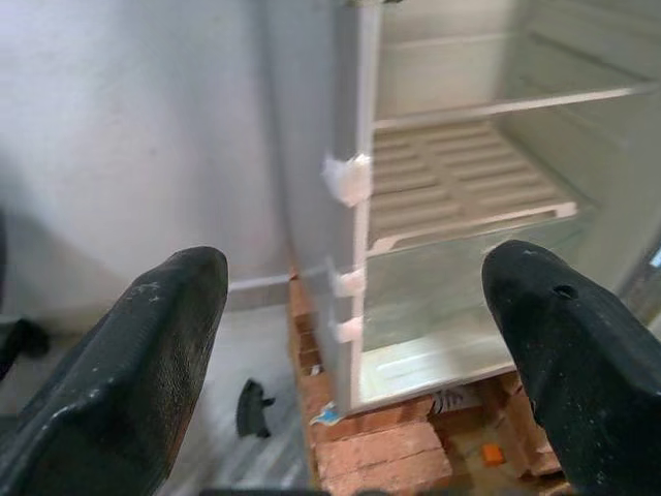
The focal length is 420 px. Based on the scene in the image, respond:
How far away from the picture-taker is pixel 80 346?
62 millimetres

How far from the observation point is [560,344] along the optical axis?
0.071 meters

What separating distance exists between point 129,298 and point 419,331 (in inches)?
26.16

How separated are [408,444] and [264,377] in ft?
1.191

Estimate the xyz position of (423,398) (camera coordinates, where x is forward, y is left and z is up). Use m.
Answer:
(0.685, -0.148, -0.245)

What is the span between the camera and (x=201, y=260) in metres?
0.089

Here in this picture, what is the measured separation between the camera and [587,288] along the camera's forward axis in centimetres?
7.2

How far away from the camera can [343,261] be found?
0.420 meters

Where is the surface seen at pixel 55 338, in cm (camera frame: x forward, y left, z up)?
(99.4, 65.6, -21.5)

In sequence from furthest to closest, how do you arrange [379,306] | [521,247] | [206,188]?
1. [206,188]
2. [379,306]
3. [521,247]

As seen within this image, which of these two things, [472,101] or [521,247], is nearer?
[521,247]

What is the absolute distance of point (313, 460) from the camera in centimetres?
70.3

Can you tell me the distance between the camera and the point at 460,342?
2.278 feet

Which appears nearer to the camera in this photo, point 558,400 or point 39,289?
point 558,400

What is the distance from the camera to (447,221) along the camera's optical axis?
544mm

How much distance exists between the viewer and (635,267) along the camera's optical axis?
0.548 meters

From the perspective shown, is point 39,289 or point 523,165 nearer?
point 523,165

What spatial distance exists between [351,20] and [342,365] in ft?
1.336

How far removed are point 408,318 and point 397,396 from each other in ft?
0.393

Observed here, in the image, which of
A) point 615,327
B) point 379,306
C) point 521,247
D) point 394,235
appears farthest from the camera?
point 379,306

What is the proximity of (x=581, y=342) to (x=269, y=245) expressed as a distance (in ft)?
2.965

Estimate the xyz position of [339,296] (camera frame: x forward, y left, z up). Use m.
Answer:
(0.452, -0.007, -0.052)

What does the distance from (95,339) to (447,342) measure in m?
0.686
